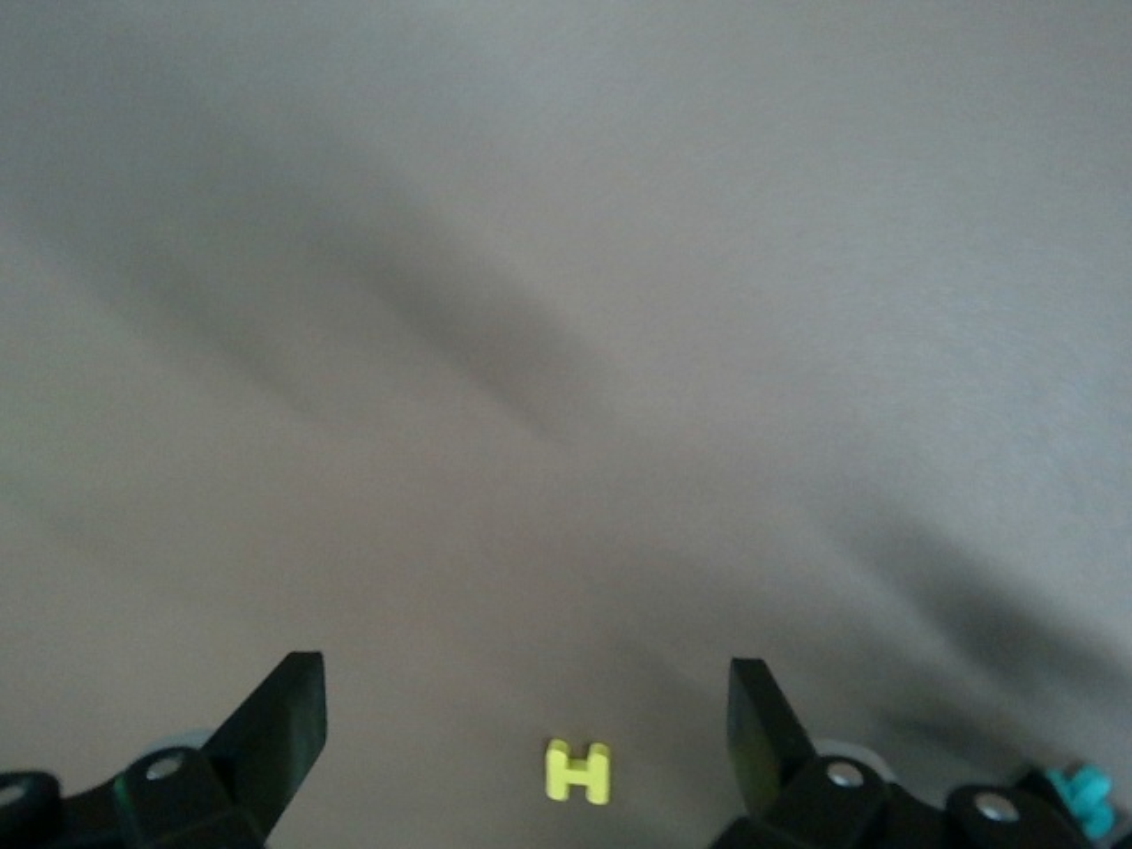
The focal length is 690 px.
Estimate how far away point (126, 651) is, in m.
0.352
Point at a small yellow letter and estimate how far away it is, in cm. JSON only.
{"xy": [588, 773], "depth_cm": 33.5}
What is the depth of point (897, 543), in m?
0.284
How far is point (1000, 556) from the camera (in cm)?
28.0
